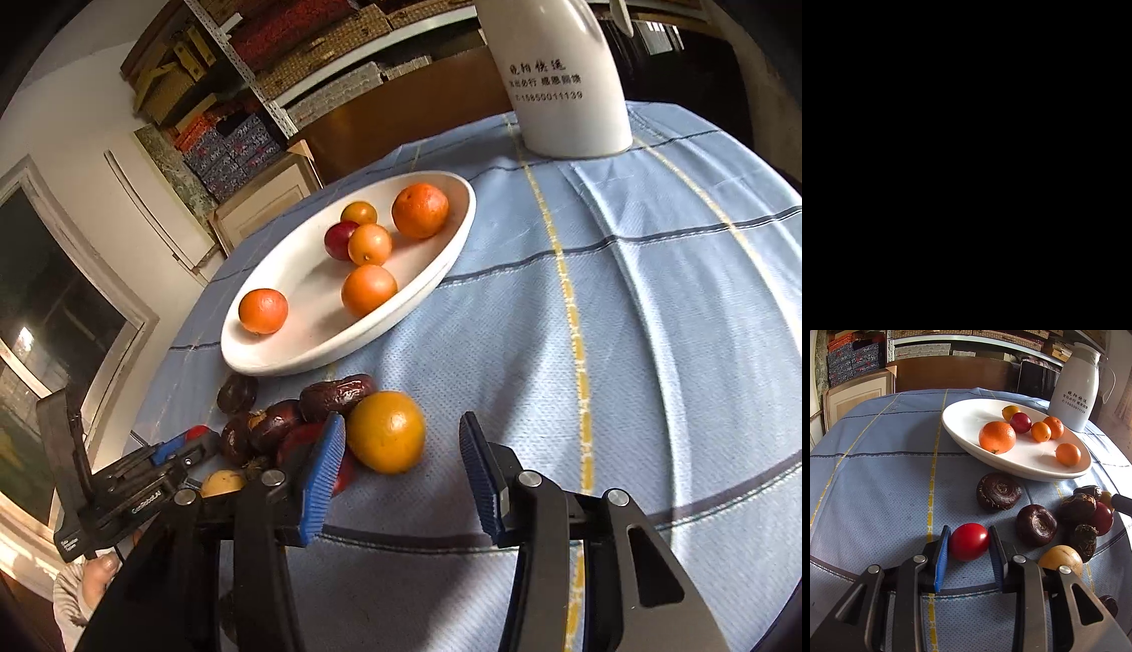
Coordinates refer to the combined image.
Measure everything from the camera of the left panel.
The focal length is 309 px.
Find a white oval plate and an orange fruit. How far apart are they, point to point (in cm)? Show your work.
White oval plate: at (301, 281), depth ≈ 31.3 cm
Orange fruit: at (387, 433), depth ≈ 12.5 cm
Offset in the image plane ≈ 14.4 cm
Depth offset = 31.3 − 12.5 = 18.8 cm
Distance = √(offset in the image plane² + depth offset²) = √(14.4² + 18.8²) = 23.7 cm
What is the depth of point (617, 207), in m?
0.178
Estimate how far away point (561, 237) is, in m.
0.186
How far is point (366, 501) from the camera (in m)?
0.139
